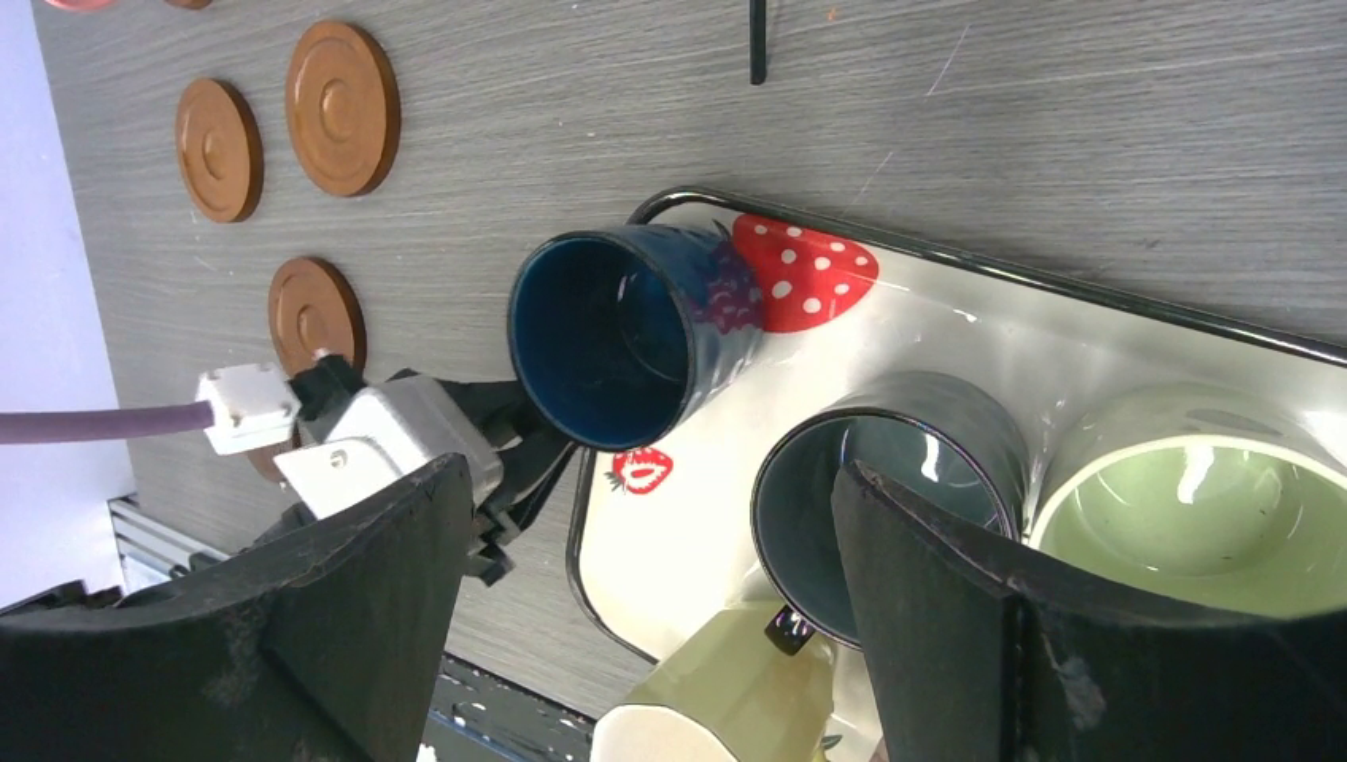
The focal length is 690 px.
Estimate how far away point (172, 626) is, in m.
0.06
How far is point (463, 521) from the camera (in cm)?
14.2
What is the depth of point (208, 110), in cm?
53.2
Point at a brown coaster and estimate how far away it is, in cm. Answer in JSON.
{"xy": [343, 110], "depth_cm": 45.3}
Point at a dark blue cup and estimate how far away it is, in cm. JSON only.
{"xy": [637, 297], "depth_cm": 34.1}
